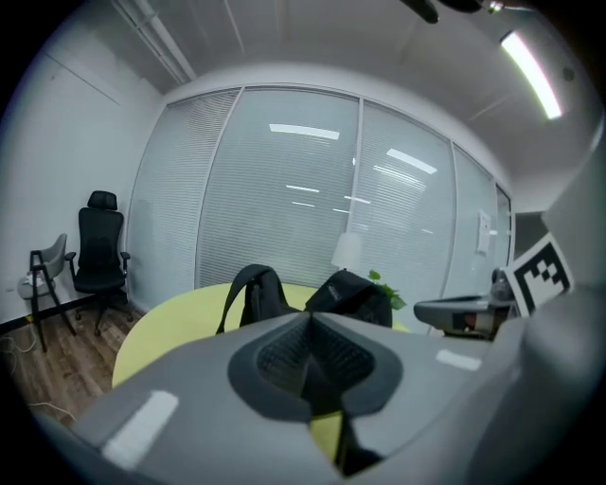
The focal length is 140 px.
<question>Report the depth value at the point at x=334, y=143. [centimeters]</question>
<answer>94.4 cm</answer>
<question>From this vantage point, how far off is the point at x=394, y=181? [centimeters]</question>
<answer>95.8 cm</answer>
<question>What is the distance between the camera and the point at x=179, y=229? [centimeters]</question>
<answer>92.4 cm</answer>
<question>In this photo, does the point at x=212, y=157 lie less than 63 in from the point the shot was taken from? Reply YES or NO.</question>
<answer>YES</answer>
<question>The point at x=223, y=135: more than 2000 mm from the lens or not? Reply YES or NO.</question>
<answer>NO</answer>
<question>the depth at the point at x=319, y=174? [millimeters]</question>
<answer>948 mm</answer>
